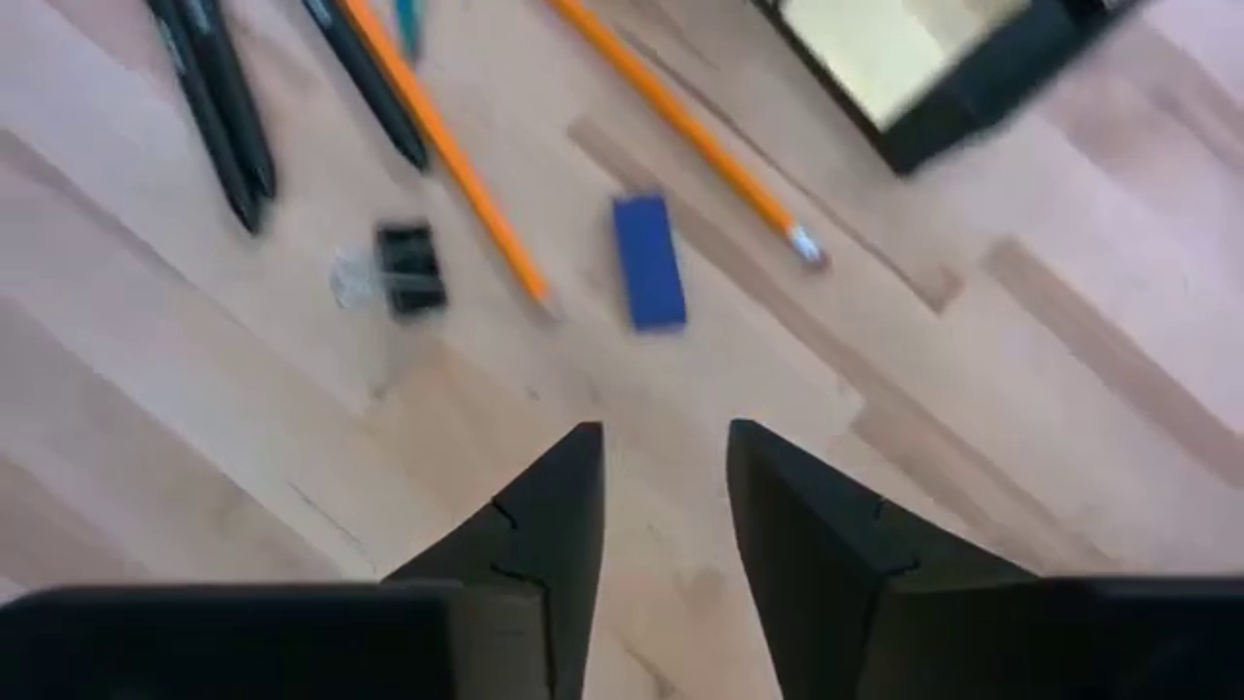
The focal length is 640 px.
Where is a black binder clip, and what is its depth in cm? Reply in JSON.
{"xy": [405, 263], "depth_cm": 22.8}
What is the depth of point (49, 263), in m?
0.228
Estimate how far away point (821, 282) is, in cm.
24.3
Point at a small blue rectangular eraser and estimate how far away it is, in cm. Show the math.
Pixel: (648, 261)
Edges: (634, 195), (661, 331)
Apparent size = √((661 - 634)² + (331 - 195)²) = 139 px
Real size ≈ 5.0 cm
Distance from the camera = focal length · real size / apparent size = 640 · 5.0 / 139 = 23.0 cm
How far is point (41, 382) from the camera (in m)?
0.228
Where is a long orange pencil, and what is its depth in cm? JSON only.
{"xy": [685, 129], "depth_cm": 23.6}
